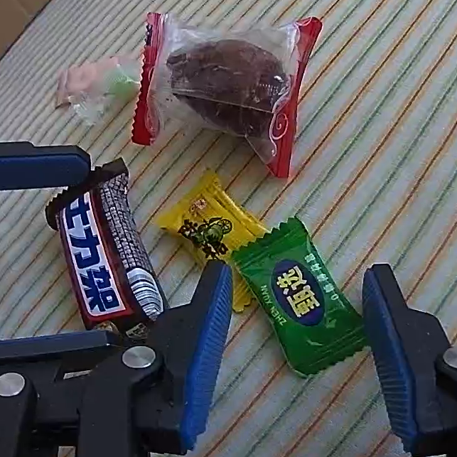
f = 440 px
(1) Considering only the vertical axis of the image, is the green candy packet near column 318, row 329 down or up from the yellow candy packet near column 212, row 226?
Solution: down
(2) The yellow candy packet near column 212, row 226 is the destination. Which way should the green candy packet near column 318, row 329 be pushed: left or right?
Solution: left
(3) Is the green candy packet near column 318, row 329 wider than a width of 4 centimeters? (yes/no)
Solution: no
